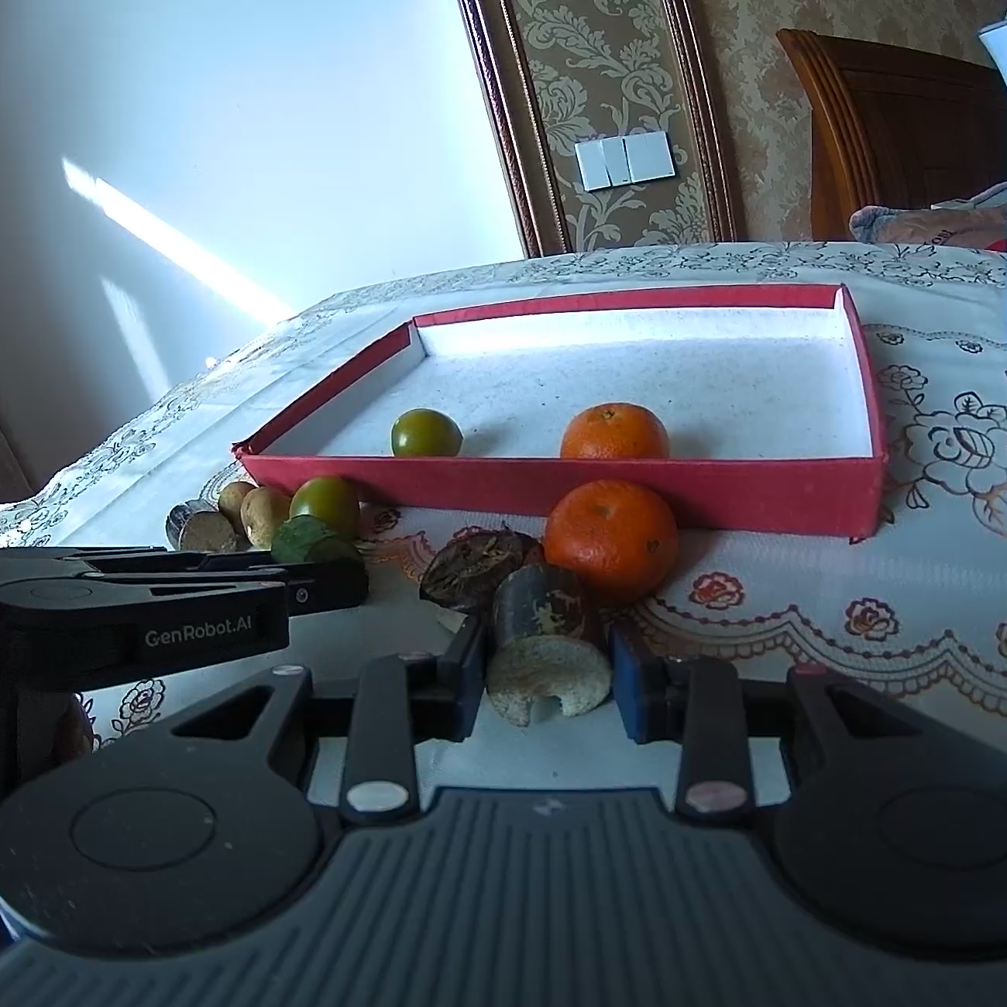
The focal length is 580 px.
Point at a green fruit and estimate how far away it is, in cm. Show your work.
Position in the image: (424, 431)
Edges: (391, 432), (461, 432)
Size in the image = 461 − 391 = 70 px
Physical size ≈ 3.5 cm
Depth = focal length × physical size / size in the image = 580 × 3.5 / 70 = 29.0 cm
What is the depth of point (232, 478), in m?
0.360
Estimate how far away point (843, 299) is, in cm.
29.5
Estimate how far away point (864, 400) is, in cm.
23.0
